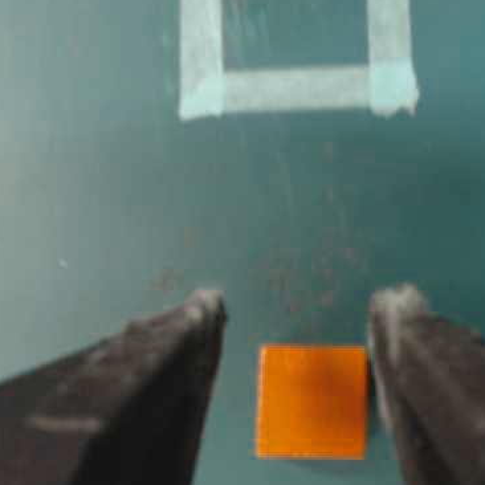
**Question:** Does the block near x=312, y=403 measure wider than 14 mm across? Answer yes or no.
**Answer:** yes

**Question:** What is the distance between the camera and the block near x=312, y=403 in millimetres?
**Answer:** 193 mm

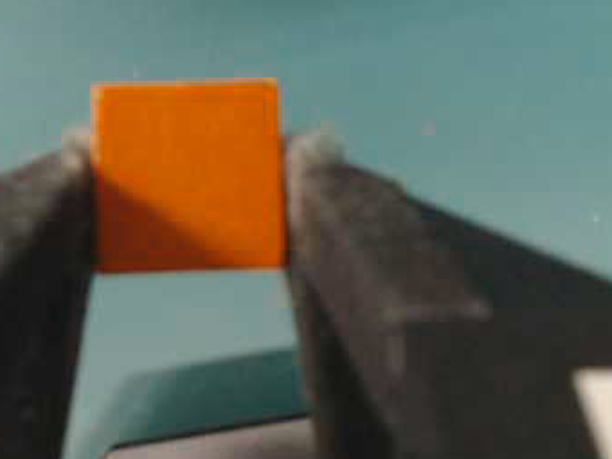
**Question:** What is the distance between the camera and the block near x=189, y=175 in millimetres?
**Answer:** 146 mm

